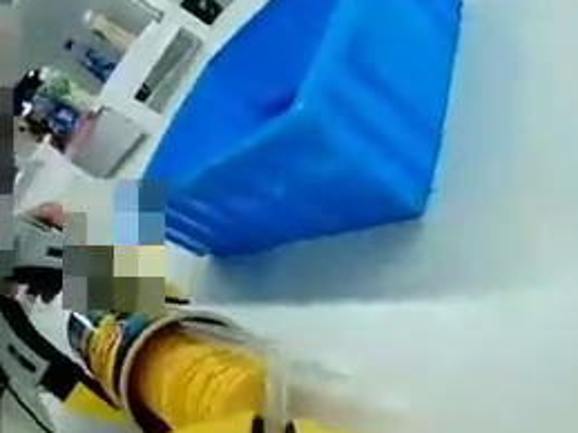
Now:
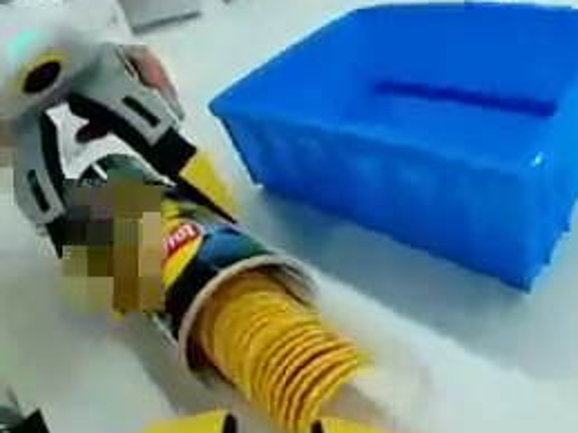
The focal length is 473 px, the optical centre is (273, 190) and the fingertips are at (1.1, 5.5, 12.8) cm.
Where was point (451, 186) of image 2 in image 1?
[284, 165]
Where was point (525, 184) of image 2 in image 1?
[326, 124]
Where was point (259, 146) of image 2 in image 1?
[191, 220]
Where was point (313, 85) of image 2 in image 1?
[209, 145]
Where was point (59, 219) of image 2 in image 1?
[48, 373]
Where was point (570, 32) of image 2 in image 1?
out of view
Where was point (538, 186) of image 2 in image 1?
[346, 117]
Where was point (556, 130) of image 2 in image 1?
[326, 58]
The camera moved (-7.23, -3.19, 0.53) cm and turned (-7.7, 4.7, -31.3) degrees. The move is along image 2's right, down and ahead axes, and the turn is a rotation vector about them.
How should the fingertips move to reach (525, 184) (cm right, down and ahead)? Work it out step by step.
In image 1: (326, 124)
Lens distortion: too large to triangulate
Depth by eye ~ 14.8 cm
Right of the camera ~ 8.8 cm
Down from the camera ~ -0.2 cm
Offset = (right, down, depth) - fingertips = (8.8, -0.2, 14.8) - (1.1, 5.5, 12.8) = (7.7, -5.7, 2.0) cm
Is that point where the fingertips would close? no
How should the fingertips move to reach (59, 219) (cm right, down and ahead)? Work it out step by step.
In image 1: (48, 373)
Lens distortion: too large to triangulate
Depth by eye ~ 24.7 cm
Right of the camera ~ -12.1 cm
Down from the camera ~ 1.7 cm
Offset = (right, down, depth) - fingertips = (-12.1, 1.7, 24.7) - (1.1, 5.5, 12.8) = (-13.2, -3.8, 11.9) cm
Is that point where the fingertips would close? no
